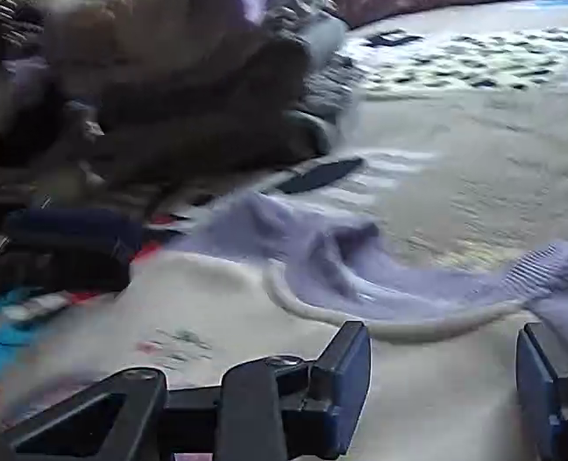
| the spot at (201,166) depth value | 0.567 meters |
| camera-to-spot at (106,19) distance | 0.496 meters |
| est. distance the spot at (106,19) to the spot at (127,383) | 0.463 meters |
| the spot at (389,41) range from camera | 1.015 meters |
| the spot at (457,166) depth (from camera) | 0.405 meters |
